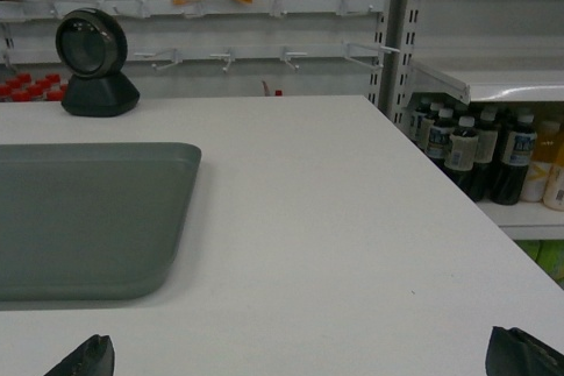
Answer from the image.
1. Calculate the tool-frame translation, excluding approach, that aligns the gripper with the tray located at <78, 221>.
157 mm to the left / 106 mm down
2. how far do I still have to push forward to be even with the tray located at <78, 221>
256 mm
